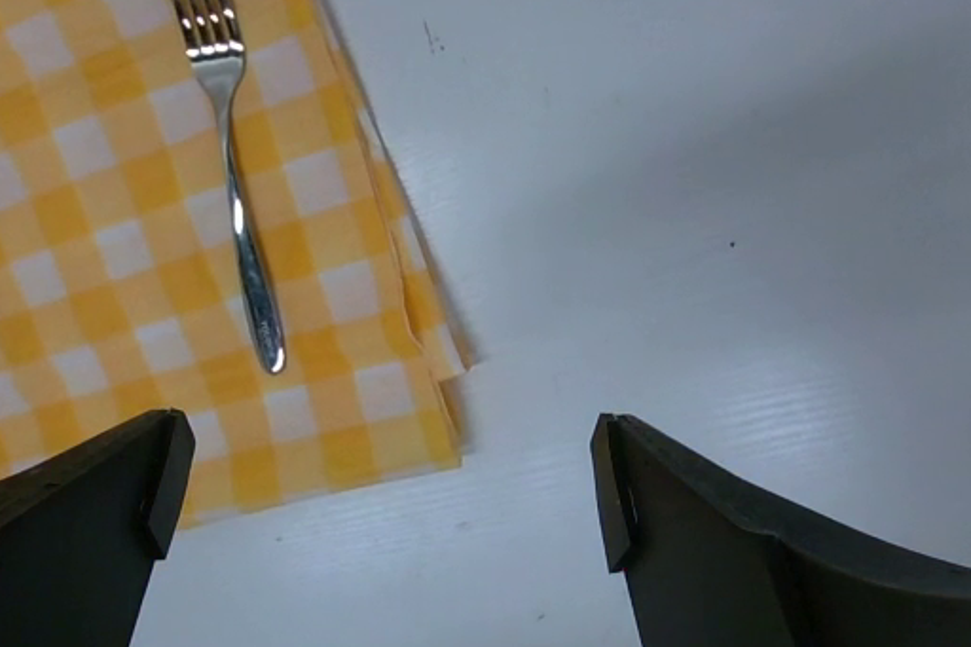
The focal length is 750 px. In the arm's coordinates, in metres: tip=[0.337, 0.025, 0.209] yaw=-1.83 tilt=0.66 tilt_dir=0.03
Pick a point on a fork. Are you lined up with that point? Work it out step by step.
Fork: pixel (228, 150)
Going straight down, the gripper lands at: (501, 275)
Error right in the image ≈ -0.123 m
Error up in the image ≈ 0.054 m
Image right, in the arm's axes = (cos(yaw), sin(yaw)) = (cos(-1.83), sin(-1.83)) = (-0.256, -0.967)
Image up, in the arm's axes = (-sin(yaw), cos(yaw)) = (0.967, -0.256)
Move = error right · image right + error up · image up = -0.123 · (-0.256, -0.967) + 0.054 · (0.967, -0.256) = (0.084, 0.105) m
Goal = tip + move = (0.337, 0.025) + (0.084, 0.105) = (0.421, 0.130) m
Length of the move = √(0.084² + 0.105²) = 0.134 m
Lined up (within 0.02 m)? 0.134 ≥ 0.02, so no
